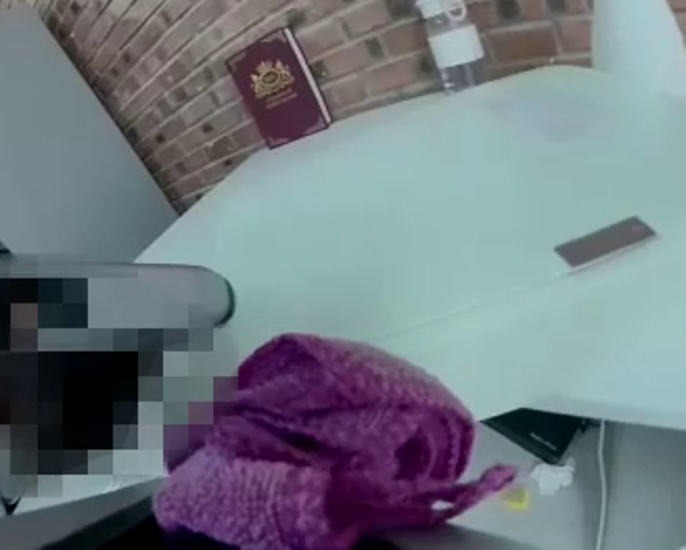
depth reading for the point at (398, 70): 0.597 m.
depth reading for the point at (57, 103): 0.587 m.
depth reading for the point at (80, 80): 0.647 m.
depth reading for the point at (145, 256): 0.475 m.
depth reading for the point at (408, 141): 0.421 m.
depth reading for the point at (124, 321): 0.090 m.
